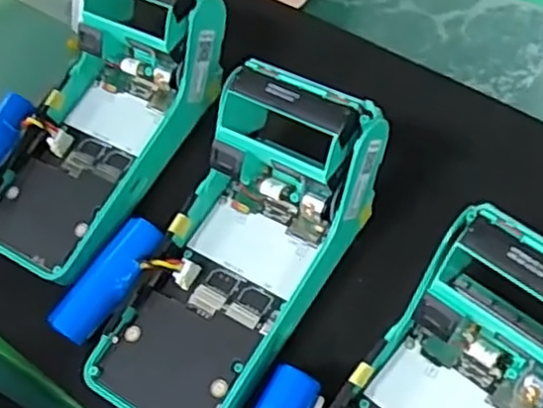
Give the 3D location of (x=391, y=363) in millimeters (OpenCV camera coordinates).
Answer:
(53, 70, 313)

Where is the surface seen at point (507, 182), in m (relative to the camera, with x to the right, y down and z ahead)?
(0.112, -0.010, 0.344)

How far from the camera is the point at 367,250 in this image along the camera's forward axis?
351 millimetres

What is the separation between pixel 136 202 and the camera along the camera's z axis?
38.5cm

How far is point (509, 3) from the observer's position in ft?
1.955

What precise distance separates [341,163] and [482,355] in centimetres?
10.0

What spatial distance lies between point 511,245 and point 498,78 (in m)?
0.297

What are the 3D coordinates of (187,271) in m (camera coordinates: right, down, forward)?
(-0.040, 0.033, 0.345)

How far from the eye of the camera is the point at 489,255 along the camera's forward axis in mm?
268

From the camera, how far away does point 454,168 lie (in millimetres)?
359

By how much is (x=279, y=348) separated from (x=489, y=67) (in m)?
0.316

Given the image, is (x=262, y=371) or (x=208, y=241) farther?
(x=208, y=241)

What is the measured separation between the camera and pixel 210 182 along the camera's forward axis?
0.359 meters

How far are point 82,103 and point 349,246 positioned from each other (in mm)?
179

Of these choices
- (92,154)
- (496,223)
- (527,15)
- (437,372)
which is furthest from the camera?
(527,15)

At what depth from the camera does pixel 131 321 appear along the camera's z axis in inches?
13.46

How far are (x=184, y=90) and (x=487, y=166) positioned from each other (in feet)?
0.524

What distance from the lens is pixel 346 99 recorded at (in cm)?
31.5

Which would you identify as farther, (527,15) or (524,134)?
(527,15)

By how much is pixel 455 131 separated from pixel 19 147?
23.1 cm

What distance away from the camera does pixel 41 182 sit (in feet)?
1.305

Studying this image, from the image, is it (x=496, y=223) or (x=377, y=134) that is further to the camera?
(x=377, y=134)

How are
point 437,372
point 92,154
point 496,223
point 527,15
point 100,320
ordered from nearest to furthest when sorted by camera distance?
1. point 496,223
2. point 437,372
3. point 100,320
4. point 92,154
5. point 527,15
